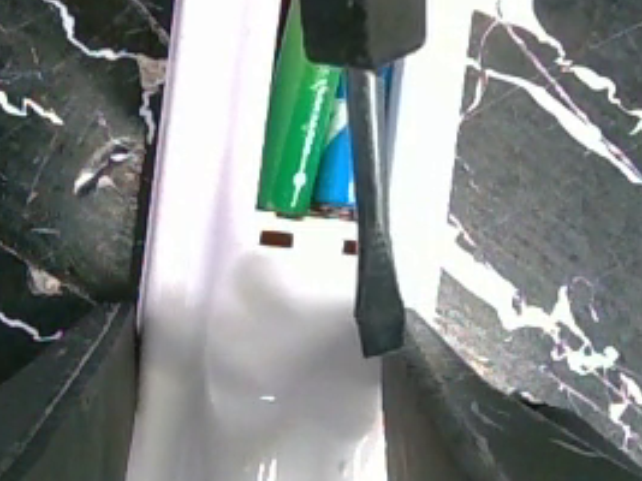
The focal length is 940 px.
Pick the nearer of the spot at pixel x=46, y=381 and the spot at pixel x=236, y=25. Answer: the spot at pixel x=46, y=381
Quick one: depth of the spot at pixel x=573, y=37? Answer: Estimated at 182 mm.
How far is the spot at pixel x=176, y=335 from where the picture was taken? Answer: Estimated at 150 mm.
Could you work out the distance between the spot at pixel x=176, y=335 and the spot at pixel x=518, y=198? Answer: Around 71 mm.
